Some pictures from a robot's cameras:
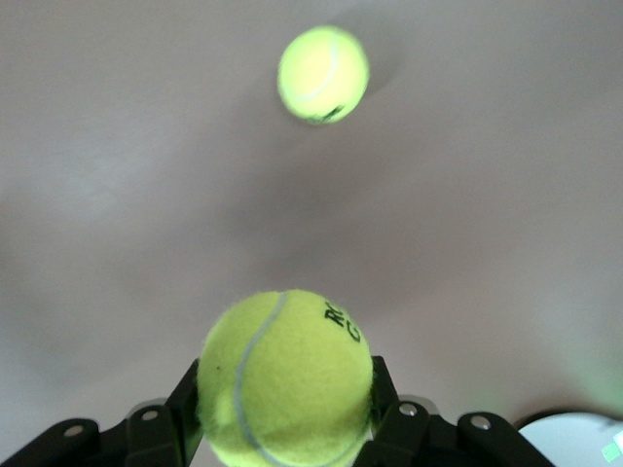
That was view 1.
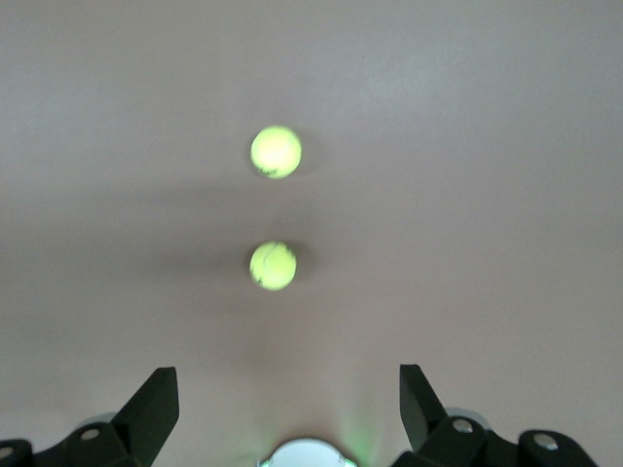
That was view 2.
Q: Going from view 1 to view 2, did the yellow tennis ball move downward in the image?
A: yes
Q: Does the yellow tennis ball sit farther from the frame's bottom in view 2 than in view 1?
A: no
